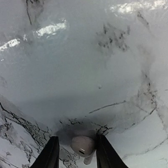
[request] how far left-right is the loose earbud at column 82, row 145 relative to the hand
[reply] right by 0.1 inches
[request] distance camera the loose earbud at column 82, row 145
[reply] 3.4 inches
